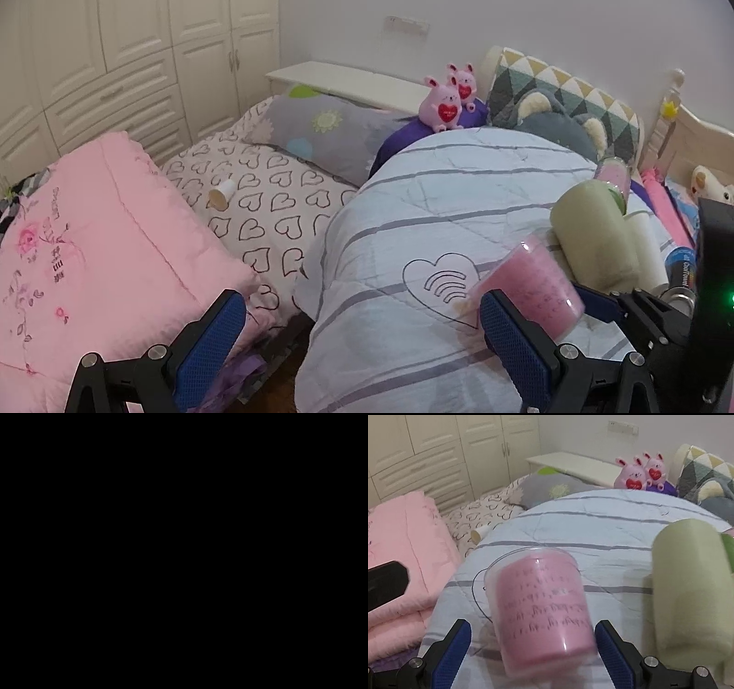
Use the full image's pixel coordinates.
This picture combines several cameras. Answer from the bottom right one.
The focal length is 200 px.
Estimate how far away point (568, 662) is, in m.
0.099
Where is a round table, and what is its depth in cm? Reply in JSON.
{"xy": [600, 518], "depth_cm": 25.8}
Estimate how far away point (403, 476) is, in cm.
121.7
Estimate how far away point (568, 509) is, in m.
0.278
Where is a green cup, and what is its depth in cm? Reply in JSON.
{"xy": [694, 592], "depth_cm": 9.8}
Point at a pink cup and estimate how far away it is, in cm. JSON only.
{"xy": [541, 605], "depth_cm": 10.4}
